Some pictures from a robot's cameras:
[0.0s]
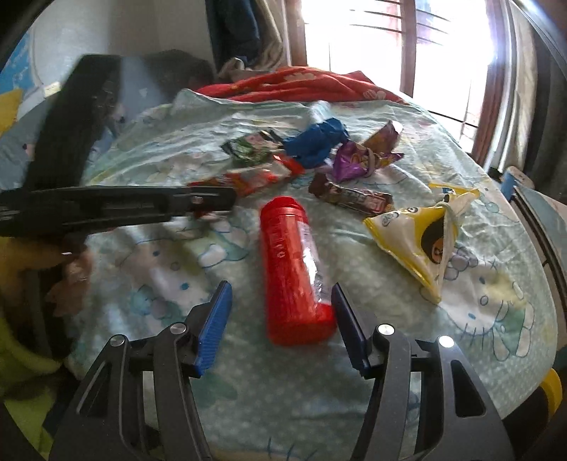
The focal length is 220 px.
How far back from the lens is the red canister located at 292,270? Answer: 4.2 in.
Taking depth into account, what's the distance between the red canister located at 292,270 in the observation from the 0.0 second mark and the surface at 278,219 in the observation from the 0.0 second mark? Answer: 1.5 in.
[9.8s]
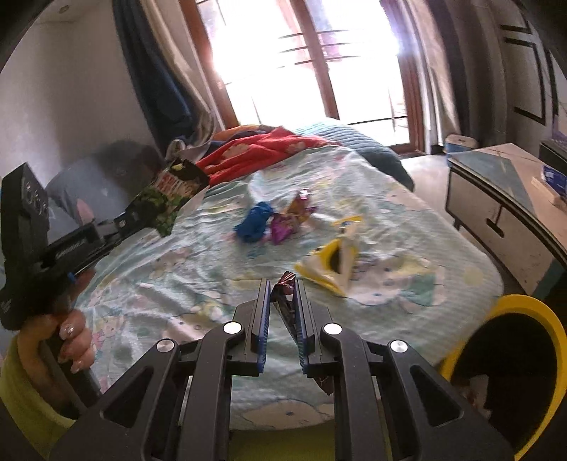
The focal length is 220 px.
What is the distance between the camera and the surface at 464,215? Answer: 27.1 in.
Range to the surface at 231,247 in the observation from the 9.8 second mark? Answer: 13.9 in.
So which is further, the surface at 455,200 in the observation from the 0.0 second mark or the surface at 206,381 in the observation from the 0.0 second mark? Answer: The surface at 455,200 in the observation from the 0.0 second mark.
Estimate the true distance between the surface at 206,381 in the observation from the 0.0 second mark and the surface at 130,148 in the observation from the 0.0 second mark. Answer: 20.1 in.
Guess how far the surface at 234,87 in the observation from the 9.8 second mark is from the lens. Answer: 55.7 in.
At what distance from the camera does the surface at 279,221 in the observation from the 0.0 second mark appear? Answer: 5.2 in.
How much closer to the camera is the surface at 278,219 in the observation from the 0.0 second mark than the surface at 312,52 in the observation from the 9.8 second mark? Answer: 43.7 in.
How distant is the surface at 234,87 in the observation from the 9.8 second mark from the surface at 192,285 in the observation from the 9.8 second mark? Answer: 66.0 in.
